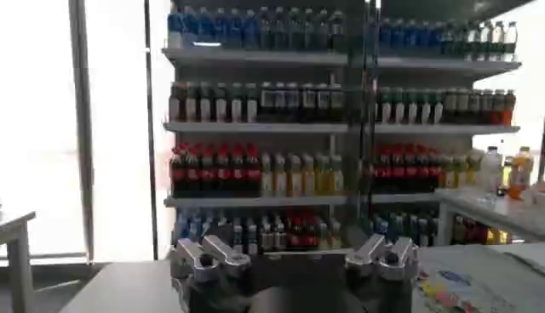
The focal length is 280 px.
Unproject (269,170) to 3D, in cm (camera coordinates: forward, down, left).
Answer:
(138.0, 5.1, 2.0)

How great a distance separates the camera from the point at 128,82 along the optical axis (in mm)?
1860

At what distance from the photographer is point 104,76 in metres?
1.842

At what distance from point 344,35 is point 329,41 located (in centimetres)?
7.6

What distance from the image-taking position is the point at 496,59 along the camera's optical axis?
1521 millimetres

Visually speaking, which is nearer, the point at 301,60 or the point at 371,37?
the point at 371,37

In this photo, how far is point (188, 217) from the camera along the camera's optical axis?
156.2 centimetres

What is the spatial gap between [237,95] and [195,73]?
17.23 inches

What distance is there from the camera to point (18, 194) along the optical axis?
6.220 ft

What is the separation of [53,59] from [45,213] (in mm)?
1039

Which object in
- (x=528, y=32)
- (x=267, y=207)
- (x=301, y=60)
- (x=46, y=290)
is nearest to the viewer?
(x=301, y=60)

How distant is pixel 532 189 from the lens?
3.065ft

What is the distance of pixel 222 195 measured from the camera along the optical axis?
4.472ft

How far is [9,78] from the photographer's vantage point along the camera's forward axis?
1.800m

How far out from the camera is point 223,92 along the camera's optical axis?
53.33 inches

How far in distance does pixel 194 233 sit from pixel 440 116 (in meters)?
1.400

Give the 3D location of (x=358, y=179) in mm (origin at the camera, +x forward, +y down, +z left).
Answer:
(1319, 93, -401)

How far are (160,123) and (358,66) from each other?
1229 millimetres

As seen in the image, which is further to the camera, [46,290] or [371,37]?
[46,290]

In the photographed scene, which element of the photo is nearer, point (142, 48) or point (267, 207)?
point (267, 207)

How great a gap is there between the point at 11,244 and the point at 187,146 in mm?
798

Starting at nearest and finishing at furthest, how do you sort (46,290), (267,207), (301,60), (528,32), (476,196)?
(476,196)
(301,60)
(267,207)
(46,290)
(528,32)

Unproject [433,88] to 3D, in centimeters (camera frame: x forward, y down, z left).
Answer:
(179.0, -46.3, -102.8)
